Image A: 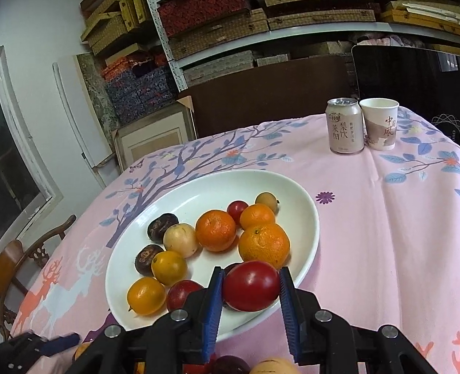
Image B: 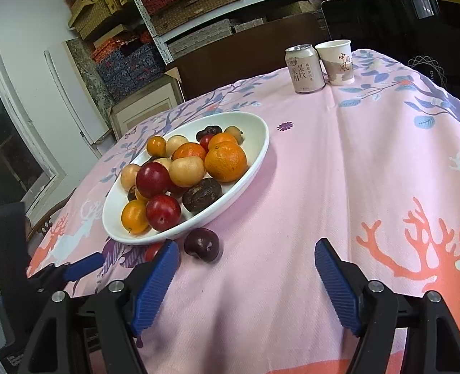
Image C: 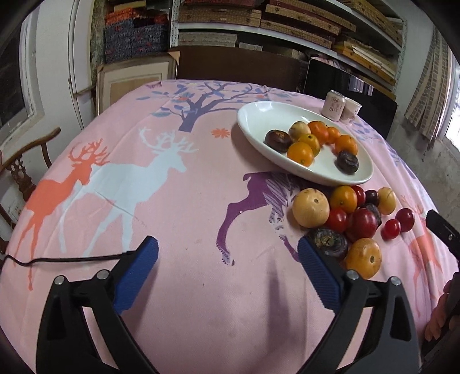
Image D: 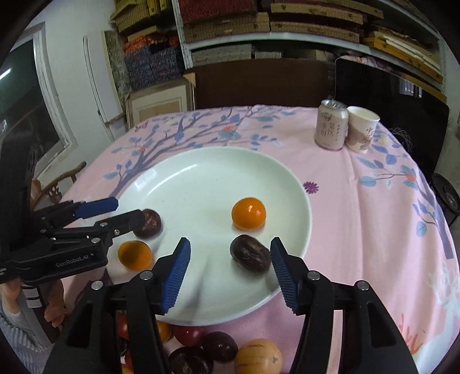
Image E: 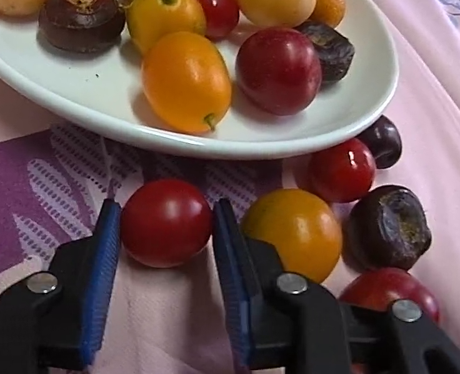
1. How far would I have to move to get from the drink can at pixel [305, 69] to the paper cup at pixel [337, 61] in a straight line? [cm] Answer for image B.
About 6.5 cm.
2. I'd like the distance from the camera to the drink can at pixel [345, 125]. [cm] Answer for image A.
About 32.1 cm.
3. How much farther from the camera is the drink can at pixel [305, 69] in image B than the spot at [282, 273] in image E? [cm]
25.6 cm.
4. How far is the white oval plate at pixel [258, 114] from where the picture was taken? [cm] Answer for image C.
About 31.7 cm.
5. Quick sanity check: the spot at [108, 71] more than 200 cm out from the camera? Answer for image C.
No.
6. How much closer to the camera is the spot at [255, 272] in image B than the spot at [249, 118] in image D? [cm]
26.5 cm.
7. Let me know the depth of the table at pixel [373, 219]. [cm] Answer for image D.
About 18.2 cm.
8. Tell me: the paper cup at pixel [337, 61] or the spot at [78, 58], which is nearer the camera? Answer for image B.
The paper cup at pixel [337, 61].
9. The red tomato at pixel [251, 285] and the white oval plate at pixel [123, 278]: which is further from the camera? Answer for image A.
The white oval plate.
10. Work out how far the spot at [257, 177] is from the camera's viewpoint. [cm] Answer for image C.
About 21.9 cm.
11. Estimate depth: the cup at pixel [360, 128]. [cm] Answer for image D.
About 25.6 cm.
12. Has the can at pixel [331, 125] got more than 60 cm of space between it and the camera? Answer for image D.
No.
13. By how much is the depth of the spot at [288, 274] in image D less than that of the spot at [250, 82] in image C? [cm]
94.8 cm.
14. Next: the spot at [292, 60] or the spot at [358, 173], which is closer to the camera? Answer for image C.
The spot at [358, 173].
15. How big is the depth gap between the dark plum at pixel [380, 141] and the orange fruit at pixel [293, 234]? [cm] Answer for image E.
About 5.3 cm.
